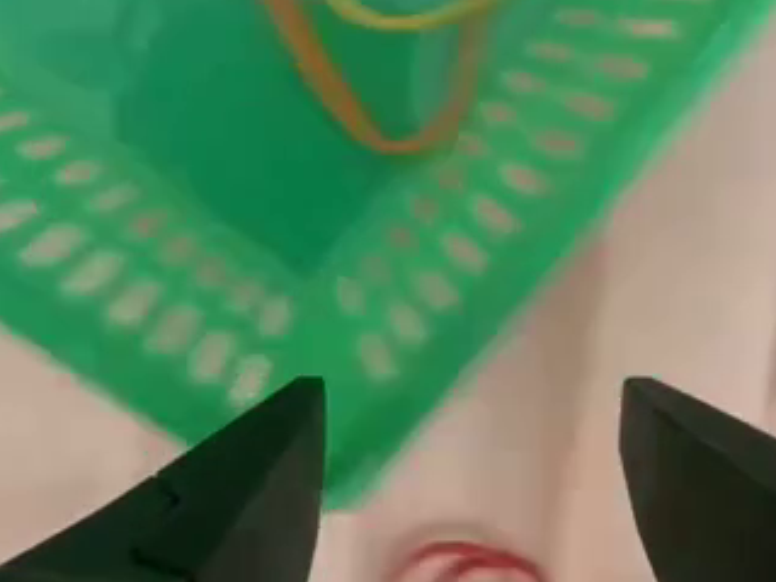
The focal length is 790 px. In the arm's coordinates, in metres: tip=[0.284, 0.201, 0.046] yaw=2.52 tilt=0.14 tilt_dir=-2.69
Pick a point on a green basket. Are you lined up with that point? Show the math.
Green basket: at (35, 105)
Going straight down, the gripper lands at: (448, 302)
Offset right in the image ≈ -0.076 m
Offset up in the image ≈ 0.039 m
Image right, in the arm's axes = (cos(yaw), sin(yaw)) = (cos(2.52), sin(2.52)) = (-0.813, 0.582)
Image up, in the arm's axes = (-sin(yaw), cos(yaw)) = (-0.582, -0.813)
Move = offset right × image right + offset up × image up = -0.076 × (-0.813, 0.582) + 0.039 × (-0.582, -0.813) = (0.039, -0.076) m
Goal = tip + move = (0.284, 0.201) + (0.039, -0.076) = (0.323, 0.125) m
Distance to move = √(0.039² + (-0.076)²) = 0.085 m
Lined up (within 0.02 m)? 0.085 ≥ 0.02, so no
